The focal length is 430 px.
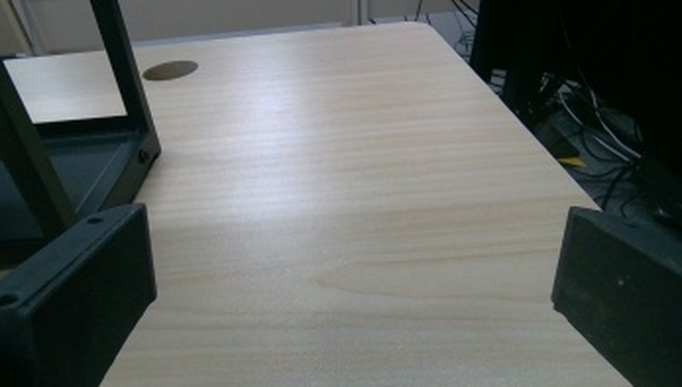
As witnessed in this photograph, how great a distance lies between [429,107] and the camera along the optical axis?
0.208 metres

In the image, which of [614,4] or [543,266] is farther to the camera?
[614,4]

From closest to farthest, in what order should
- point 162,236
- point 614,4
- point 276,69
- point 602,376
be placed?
point 602,376, point 162,236, point 276,69, point 614,4

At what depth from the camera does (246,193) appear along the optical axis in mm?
159

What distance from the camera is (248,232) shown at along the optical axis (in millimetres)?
142

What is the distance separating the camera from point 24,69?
11.08 inches

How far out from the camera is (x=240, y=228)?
144mm

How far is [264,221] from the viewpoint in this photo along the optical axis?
146 mm

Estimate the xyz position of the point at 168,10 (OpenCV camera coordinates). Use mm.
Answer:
(-339, -358, 808)

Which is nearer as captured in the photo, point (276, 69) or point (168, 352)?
point (168, 352)

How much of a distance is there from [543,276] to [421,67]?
0.155 metres

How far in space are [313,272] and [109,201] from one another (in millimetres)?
74

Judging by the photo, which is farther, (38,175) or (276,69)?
(276,69)

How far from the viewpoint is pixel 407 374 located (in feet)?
0.332

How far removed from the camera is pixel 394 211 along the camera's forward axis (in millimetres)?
148

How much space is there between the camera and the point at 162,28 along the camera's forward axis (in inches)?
32.54

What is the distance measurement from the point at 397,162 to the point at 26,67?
279mm

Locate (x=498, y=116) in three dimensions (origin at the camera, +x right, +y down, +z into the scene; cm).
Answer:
(7.1, -3.5, 19.8)

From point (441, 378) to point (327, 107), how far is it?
0.473ft

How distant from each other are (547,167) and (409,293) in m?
0.082

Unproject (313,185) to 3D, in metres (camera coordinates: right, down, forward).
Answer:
(-0.011, -0.003, 0.161)

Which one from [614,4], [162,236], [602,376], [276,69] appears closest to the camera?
[602,376]

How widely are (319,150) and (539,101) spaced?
56.2cm
